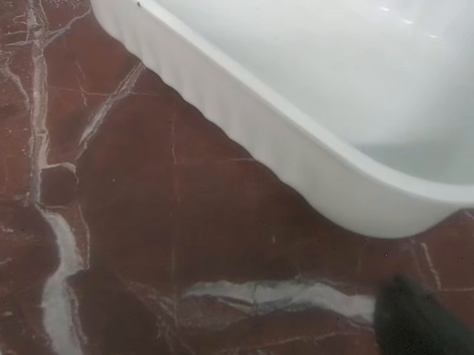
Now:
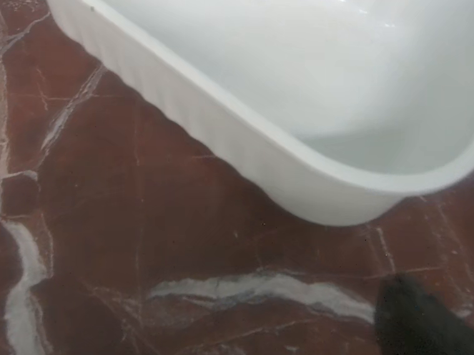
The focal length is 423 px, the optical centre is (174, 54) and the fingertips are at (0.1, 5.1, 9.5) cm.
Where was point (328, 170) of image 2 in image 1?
[379, 175]
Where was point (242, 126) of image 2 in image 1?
[289, 126]
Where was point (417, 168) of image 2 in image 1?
out of view
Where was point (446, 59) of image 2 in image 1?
out of view
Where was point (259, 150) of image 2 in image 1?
[303, 153]
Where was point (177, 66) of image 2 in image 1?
[225, 61]
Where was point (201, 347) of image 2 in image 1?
[237, 351]
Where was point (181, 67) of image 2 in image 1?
[229, 62]
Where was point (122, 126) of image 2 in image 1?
[160, 125]
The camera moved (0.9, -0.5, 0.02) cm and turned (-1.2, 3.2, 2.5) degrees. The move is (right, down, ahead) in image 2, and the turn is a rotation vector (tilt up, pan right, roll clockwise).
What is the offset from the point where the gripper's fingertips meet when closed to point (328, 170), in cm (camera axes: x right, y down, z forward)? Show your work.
In image 1: (379, 175)
Lens distortion: small
With the camera's turn undone = (379, 175) rotated by (1.2, -3.2, -2.5) degrees = (354, 154)
Parallax in x = 354 − 328 = 26 px
Pixels from centre = 354 − 174 = 180 px
Depth = (focal length × move right − pixels from centre × move ahead) / parallax = (423 × 0.9 − 180 × 0.02) / 26 = (380.7 − 3.6) / 26 = 377.1 / 26 = 14.5 cm
Right of the camera ≈ 5.3 cm
Down from the camera ≈ 3.7 cm
From the fingertips = (right, down, depth) − fingertips = (5.3, 3.7, 14.5) − (0.1, 5.1, 9.5) = (5.2, -1.4, 5.0) cm
Would the fingertips close on that exact spot? no
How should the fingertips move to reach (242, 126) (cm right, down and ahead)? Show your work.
In image 1: (289, 126)
Lens distortion: small
With the camera's turn undone = (289, 126) rotated by (1.2, -3.2, -2.5) degrees = (266, 112)
Parallax in x = 266 − 242 = 24 px
Pixels from centre = 266 − 174 = 92 px
Depth = (focal length × move right − pixels from centre × move ahead) / parallax = (423 × 0.9 − 92 × 0.02) / 24 = (380.7 − 1.84) / 24 = 378.86 / 24 = 15.8 cm
Right of the camera ≈ 2.5 cm
Down from the camera ≈ 2.5 cm
From the fingertips = (right, down, depth) − fingertips = (2.5, 2.5, 15.8) − (0.1, 5.1, 9.5) = (2.4, -2.6, 6.3) cm
Would the fingertips close on that exact spot? no
